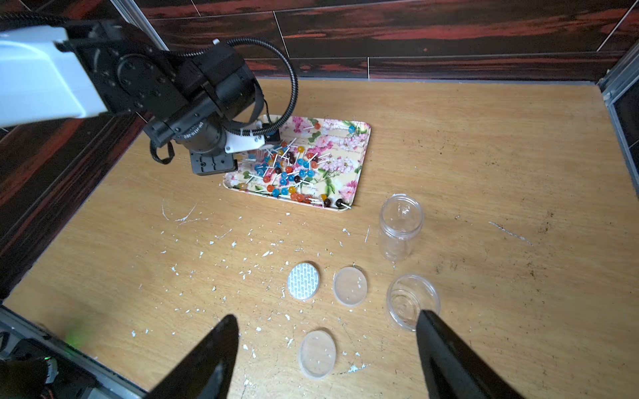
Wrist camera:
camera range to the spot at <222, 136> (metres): 0.334
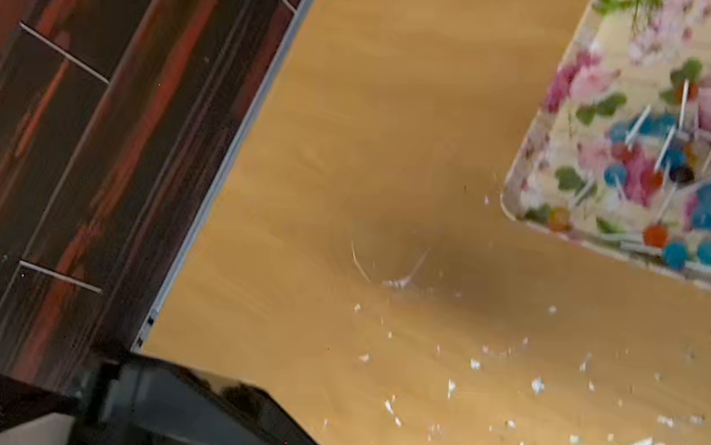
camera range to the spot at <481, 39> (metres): 0.571
